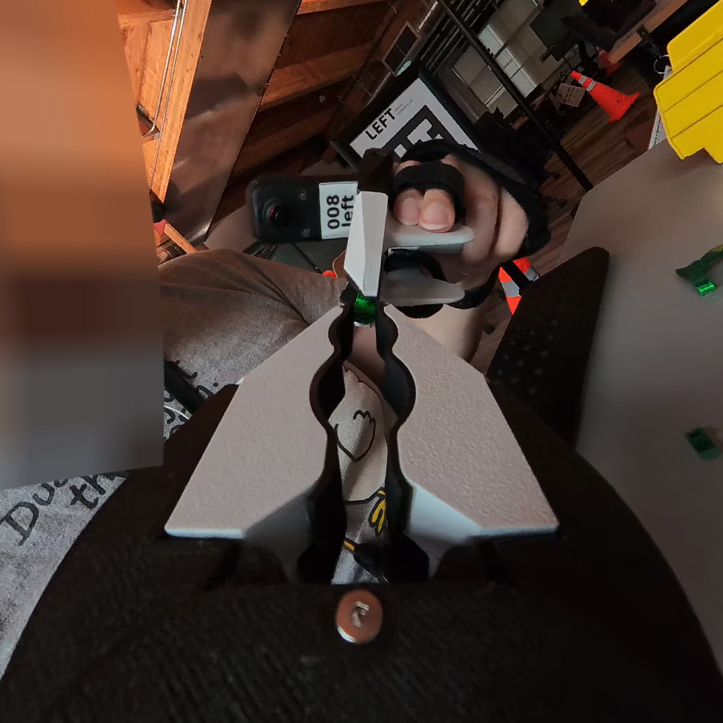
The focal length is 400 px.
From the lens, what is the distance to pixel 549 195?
12.683ft

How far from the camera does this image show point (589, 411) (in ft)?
0.875

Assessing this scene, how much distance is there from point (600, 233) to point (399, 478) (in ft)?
1.677

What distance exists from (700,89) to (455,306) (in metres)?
0.291

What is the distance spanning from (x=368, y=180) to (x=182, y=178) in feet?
16.495

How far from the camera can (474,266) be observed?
0.833 ft

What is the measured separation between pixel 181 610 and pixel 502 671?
4.0 cm

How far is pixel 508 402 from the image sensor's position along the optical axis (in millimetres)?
89

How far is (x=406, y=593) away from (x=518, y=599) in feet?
0.047

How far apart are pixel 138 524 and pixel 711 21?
703 mm

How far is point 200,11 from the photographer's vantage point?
2879mm

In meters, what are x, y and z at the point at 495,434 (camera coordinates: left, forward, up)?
(-0.027, 0.082, -0.015)

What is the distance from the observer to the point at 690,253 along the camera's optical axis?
12.07 inches

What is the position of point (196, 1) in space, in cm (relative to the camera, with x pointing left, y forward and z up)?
(123.7, 283.6, 270.5)

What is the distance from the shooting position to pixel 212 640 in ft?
0.165

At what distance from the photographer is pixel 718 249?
0.268m

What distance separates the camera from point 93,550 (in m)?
0.064

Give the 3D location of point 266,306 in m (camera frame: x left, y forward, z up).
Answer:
(0.094, 0.388, 0.056)
